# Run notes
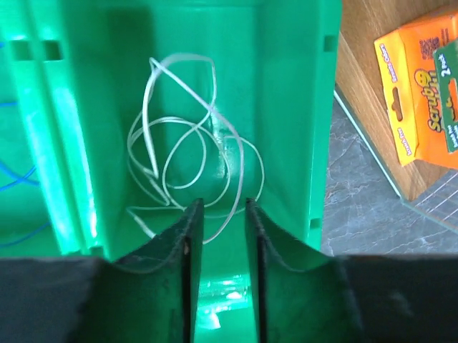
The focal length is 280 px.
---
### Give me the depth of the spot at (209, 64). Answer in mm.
187 millimeters

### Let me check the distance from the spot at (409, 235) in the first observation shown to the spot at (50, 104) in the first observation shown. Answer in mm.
313 millimeters

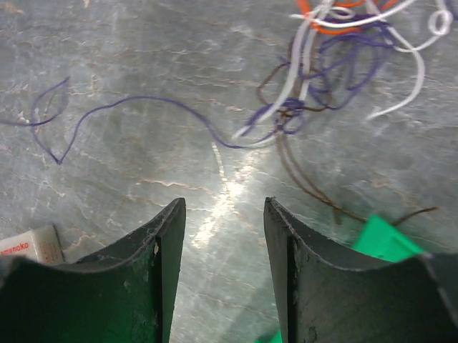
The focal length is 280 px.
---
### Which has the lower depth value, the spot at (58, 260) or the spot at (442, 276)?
the spot at (442, 276)

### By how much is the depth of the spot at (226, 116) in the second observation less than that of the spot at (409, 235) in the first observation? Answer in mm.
39 millimeters

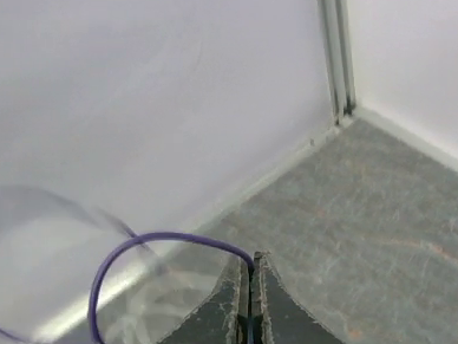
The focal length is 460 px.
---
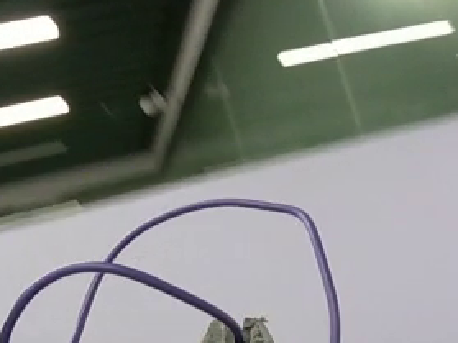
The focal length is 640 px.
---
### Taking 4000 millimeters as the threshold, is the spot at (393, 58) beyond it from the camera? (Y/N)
N

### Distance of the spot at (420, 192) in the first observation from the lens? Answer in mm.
242 millimeters

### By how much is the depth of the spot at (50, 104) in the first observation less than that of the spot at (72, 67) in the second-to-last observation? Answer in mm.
433 millimeters

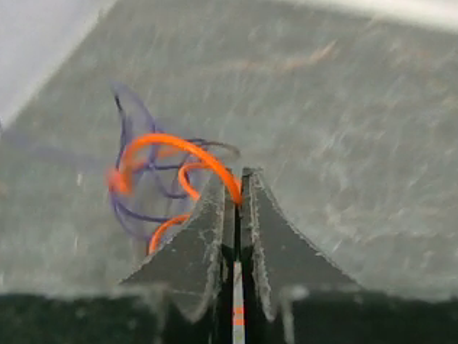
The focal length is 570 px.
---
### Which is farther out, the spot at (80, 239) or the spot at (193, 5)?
the spot at (193, 5)

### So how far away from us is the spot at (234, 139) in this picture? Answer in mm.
617 millimeters

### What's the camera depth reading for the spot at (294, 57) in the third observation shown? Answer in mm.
709 millimeters

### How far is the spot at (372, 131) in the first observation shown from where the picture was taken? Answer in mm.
217 millimeters

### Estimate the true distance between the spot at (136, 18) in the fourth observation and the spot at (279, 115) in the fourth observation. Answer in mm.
797 millimeters

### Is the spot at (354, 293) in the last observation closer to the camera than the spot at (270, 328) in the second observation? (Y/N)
Y

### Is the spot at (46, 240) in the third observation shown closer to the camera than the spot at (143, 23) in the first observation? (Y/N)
N

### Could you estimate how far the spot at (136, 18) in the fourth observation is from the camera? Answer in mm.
2733 millimeters

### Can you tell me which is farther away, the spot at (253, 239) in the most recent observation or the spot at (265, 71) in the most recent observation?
the spot at (265, 71) in the most recent observation

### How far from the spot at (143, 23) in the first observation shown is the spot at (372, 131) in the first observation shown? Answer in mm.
181 millimeters

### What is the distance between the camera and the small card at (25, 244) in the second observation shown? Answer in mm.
287 millimeters

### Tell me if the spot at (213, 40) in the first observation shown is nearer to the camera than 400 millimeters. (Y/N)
Y

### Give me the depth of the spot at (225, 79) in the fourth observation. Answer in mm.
2845 millimeters

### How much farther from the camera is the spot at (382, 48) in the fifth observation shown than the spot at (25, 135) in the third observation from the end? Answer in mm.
83 millimeters

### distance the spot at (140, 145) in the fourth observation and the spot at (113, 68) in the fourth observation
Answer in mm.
1133 millimeters

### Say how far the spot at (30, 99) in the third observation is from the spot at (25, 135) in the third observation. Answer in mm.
45 millimeters

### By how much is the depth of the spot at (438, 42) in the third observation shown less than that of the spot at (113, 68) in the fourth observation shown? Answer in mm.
2545 millimeters

